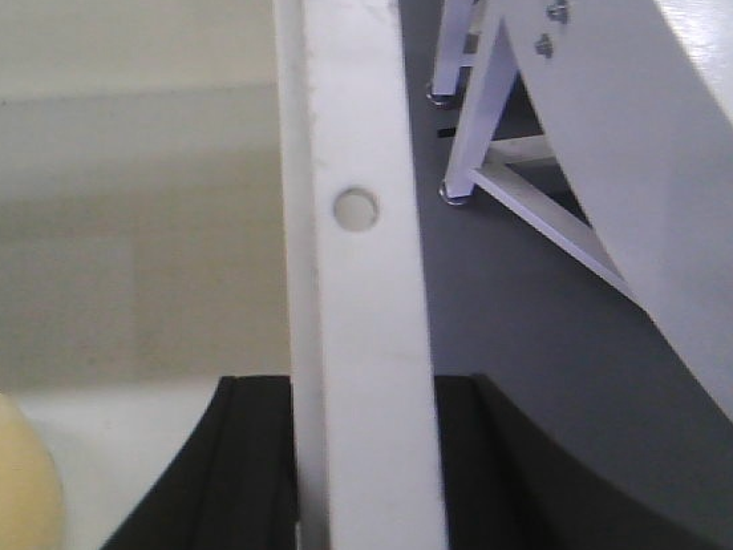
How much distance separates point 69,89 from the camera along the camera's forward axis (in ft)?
1.078

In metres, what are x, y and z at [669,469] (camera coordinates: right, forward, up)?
(0.476, 1.065, -0.305)

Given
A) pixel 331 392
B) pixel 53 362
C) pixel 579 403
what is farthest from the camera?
pixel 579 403

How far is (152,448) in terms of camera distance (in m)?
0.290

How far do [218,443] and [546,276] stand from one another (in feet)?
3.699

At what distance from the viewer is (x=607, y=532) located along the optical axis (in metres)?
0.069

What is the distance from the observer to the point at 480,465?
0.087 m

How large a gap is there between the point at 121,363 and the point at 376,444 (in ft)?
0.839

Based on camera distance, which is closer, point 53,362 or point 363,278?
point 363,278

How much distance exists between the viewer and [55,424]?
0.294m

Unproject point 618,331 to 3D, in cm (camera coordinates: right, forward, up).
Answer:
(42.3, 112.8, -9.4)

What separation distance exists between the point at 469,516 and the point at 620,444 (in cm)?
107.3

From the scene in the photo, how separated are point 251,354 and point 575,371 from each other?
2.920 ft

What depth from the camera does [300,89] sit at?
90mm

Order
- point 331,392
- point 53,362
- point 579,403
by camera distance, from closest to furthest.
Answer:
point 331,392
point 53,362
point 579,403

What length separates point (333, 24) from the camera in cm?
9.2

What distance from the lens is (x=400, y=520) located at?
73mm

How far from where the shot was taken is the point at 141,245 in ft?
1.054

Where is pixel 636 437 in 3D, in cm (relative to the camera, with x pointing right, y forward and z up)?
(42.3, 105.9, -25.4)

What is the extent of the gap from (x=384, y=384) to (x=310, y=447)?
1.6cm

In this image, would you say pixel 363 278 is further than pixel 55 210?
No

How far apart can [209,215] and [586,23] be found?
25.3cm

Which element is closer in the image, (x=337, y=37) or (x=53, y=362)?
(x=337, y=37)
